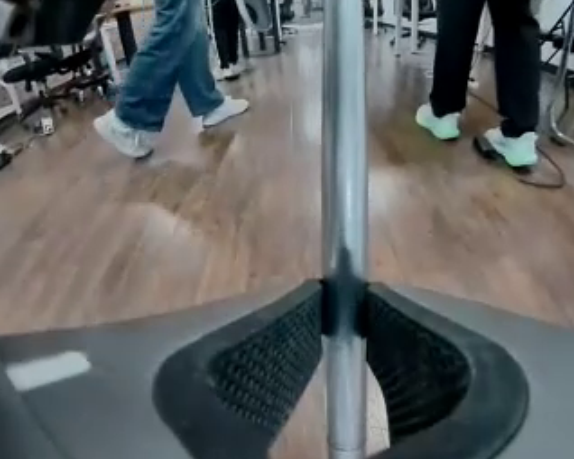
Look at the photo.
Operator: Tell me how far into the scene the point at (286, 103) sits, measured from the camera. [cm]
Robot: 136.5
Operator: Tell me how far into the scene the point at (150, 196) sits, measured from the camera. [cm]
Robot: 89.8
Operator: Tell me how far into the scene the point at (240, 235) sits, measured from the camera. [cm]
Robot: 70.2
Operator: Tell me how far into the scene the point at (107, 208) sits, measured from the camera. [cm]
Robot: 88.3
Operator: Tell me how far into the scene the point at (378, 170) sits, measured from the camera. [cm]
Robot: 79.5
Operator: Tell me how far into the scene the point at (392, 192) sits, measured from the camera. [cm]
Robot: 71.0
